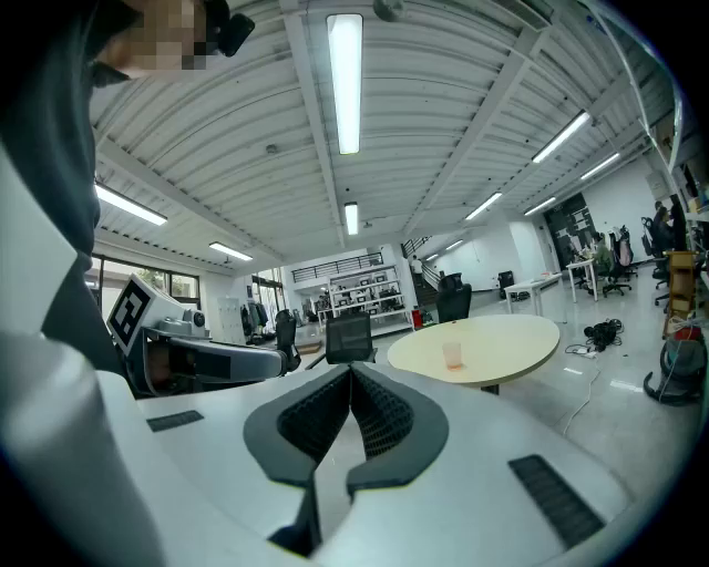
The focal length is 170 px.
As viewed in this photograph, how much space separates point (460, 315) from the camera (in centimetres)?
163.2

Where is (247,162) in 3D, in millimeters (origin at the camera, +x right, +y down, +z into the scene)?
(-1252, -1426, 1583)

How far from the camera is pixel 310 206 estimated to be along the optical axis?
2.916 metres

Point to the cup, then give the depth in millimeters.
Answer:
[452,356], 608 millimeters

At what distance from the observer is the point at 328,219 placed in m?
3.570

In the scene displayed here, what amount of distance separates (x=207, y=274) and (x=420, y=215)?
592.0cm

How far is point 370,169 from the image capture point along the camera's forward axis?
2275 mm

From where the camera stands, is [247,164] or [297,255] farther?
[297,255]

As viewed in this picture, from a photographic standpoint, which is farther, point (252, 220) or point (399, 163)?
point (252, 220)

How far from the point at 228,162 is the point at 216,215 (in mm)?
1201

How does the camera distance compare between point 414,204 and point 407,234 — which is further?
point 407,234

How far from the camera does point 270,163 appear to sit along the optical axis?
1730 millimetres

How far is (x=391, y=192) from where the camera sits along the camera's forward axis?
2.970 meters

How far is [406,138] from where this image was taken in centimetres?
174.0

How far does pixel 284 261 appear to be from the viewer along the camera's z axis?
190.15 inches

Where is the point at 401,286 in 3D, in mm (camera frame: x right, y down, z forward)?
(1395, 164, 4569)

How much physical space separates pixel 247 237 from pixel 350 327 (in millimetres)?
3087

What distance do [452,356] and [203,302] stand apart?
17.998 feet
